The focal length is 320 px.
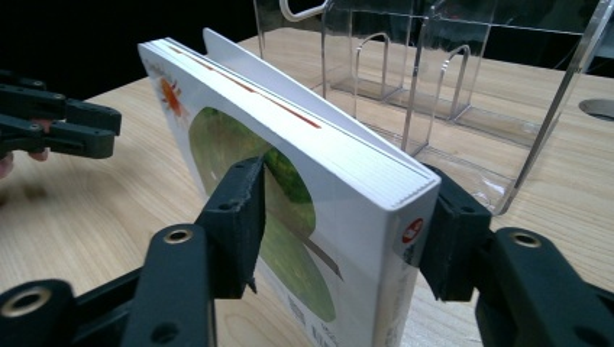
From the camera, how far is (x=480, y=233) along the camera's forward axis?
7.3 centimetres

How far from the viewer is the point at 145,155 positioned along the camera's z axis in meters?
0.319

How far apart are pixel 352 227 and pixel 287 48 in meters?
0.285

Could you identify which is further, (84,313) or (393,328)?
(393,328)

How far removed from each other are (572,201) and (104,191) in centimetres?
37.4

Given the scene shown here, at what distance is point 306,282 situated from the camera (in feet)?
0.404

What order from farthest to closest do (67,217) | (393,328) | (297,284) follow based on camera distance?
(67,217) → (297,284) → (393,328)

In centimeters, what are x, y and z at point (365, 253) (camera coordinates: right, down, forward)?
(1.4, 2.0, 7.6)

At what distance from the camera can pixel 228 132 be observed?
0.420 ft

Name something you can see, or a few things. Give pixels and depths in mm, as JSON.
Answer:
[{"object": "thick book", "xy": [290, 188], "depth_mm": 94}]

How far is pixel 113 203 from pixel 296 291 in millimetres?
200

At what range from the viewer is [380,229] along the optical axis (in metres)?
0.068

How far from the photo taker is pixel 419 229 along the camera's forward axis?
2.98 inches

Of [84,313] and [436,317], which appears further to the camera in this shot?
[436,317]

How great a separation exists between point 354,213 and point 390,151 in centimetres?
2.1

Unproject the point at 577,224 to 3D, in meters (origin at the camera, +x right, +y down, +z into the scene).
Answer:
(0.180, 0.034, 0.208)

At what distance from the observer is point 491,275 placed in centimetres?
6.9

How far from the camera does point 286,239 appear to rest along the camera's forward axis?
121 mm
